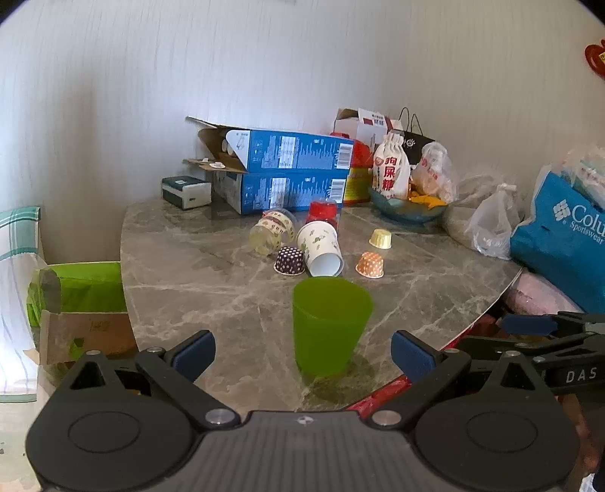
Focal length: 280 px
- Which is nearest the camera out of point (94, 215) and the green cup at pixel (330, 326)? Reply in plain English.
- It looks like the green cup at pixel (330, 326) is nearer.
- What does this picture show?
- It shows your gripper in front of a grey marble-patterned table holding a green cup, several smaller cups, blue boxes and plastic bags against a pale wall.
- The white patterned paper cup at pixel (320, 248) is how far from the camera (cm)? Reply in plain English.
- Somewhere near 41.7 centimetres.
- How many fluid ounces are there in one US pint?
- 16 US fluid ounces
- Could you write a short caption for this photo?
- A robotic gripper faces a green cup on a cluttered marble-patterned table.
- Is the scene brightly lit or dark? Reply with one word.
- Bright
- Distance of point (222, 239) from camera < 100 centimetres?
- Yes.
